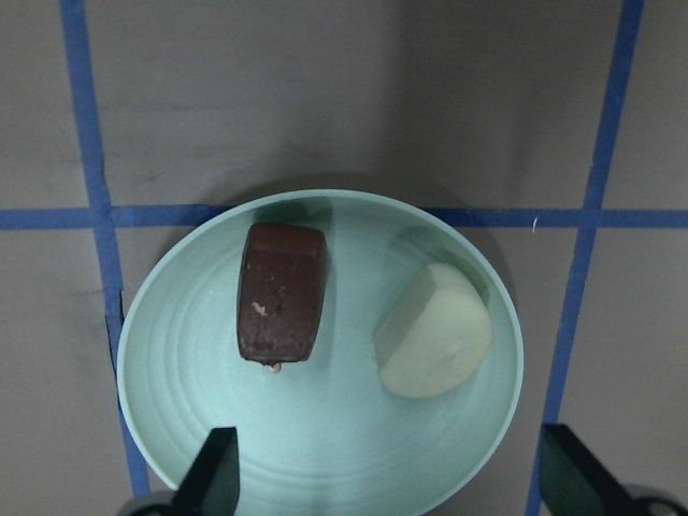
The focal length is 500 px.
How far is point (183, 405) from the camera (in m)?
0.260
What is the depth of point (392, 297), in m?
0.256
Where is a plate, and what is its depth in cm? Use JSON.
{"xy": [333, 445], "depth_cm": 28.2}
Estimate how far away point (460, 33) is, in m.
0.219
